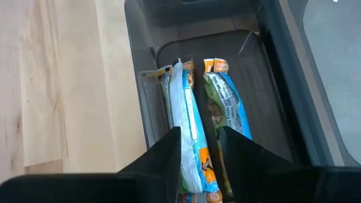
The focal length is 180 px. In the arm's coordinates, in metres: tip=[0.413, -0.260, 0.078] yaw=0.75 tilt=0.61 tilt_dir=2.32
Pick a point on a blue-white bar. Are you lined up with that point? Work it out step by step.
Blue-white bar: pixel (192, 163)
Going straight down, the gripper lands at: (195, 138)
Offset right in the image ≈ -0.003 m
Offset up in the image ≈ -0.021 m
Image right, in the arm's axes = (cos(yaw), sin(yaw)) = (cos(0.75), sin(0.75)) = (0.732, 0.682)
Image up, in the arm's axes = (-sin(yaw), cos(yaw)) = (-0.682, 0.732)
Move = offset right × image right + offset up × image up = -0.003 × (0.732, 0.682) + (-0.021) × (-0.682, 0.732) = (0.012, -0.017) m
Goal = tip + move = (0.413, -0.260) + (0.012, -0.017) = (0.425, -0.277) m
Length of the move = √(0.012² + (-0.017)²) = 0.021 m
Lined up (within 0.02 m)? 0.021 ≥ 0.02, so no
